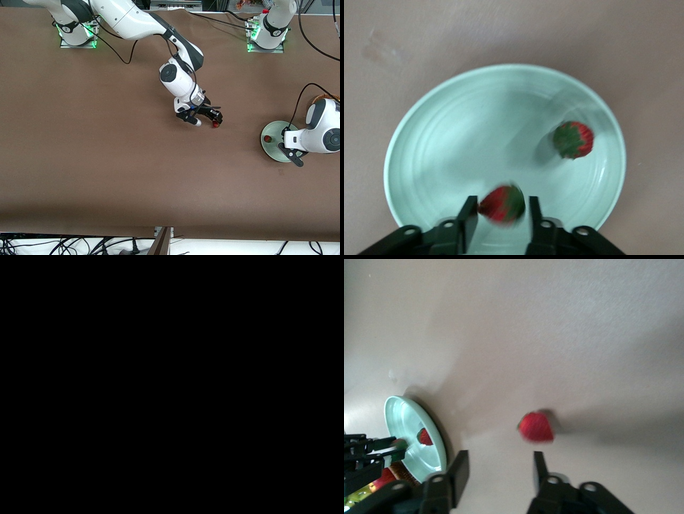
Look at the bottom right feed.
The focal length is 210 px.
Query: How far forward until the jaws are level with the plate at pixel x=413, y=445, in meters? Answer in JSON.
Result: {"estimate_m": 0.304}
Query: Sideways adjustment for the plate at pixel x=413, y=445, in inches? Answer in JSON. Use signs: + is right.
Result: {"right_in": -8.8}
